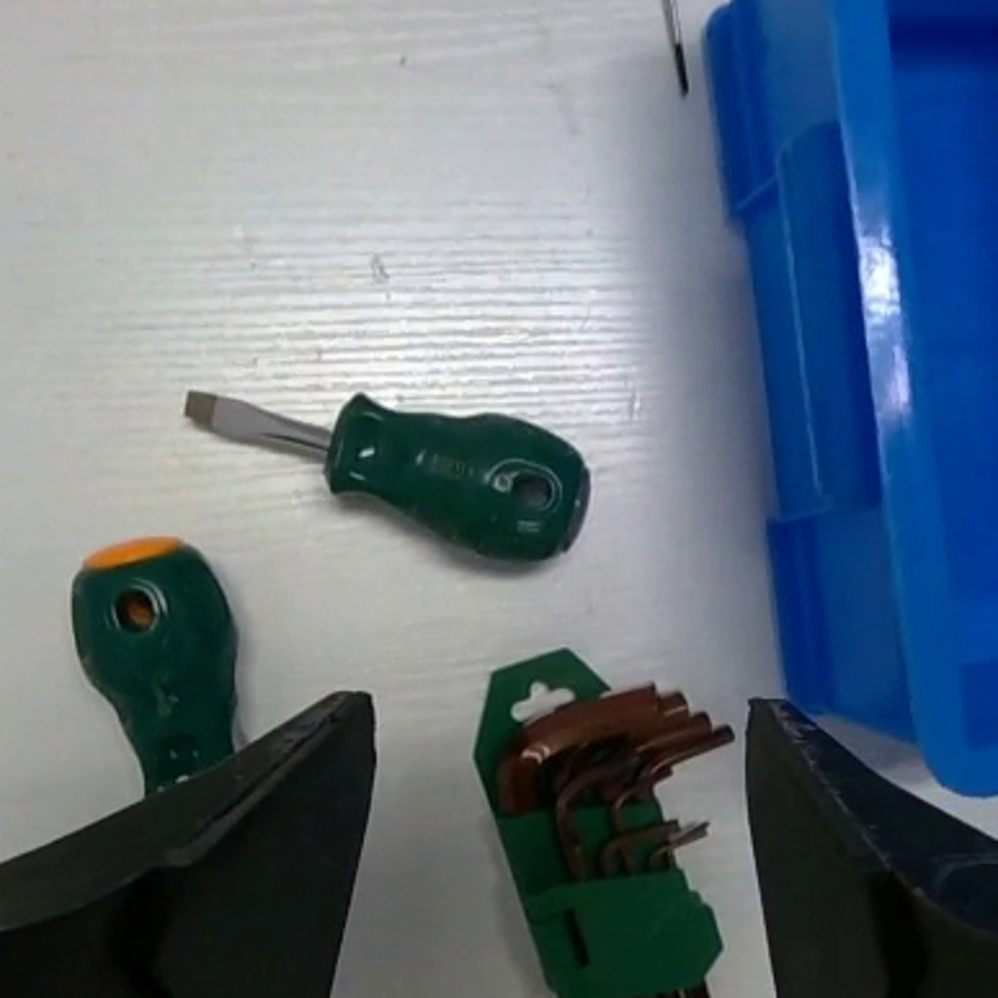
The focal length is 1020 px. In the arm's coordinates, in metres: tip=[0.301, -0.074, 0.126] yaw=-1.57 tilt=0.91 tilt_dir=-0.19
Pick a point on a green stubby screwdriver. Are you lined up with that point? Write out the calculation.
Green stubby screwdriver: at (156, 635)
Spot straight below the gripper: (472, 672)
Offset right in the image: about -0.072 m
Offset up in the image: about 0.010 m
Image right, in the arm's axes = (cos(yaw), sin(yaw)) = (cos(-1.57), sin(-1.57)) = (0.001, -1.000)
Image up, in the arm's axes = (-sin(yaw), cos(yaw)) = (1.000, 0.001)
Move = offset right * image right + offset up * image up = -0.072 * (0.001, -1.000) + 0.010 * (1.000, 0.001) = (0.010, 0.072) m
Target = tip + move = (0.301, -0.074) + (0.010, 0.072) = (0.311, -0.002) m
Distance to move = sqrt(0.010^2 + 0.072^2) = 0.073 m
Lined up (within 0.02 m)? 0.073 >= 0.02, so no
